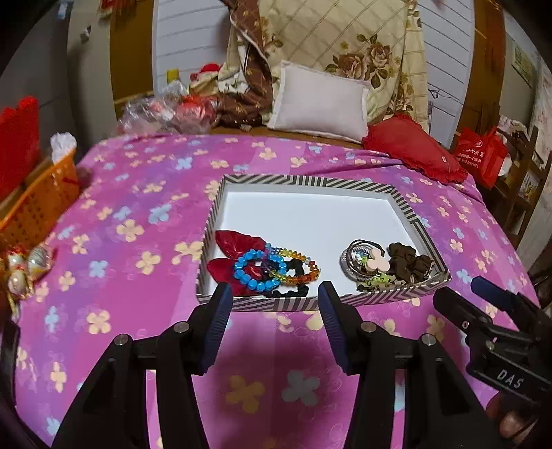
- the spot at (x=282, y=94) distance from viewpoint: 75 centimetres
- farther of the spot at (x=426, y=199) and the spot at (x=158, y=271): the spot at (x=426, y=199)
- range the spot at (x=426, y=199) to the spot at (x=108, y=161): 88 centimetres
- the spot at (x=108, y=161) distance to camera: 45 centimetres
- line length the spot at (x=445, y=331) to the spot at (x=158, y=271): 40 centimetres
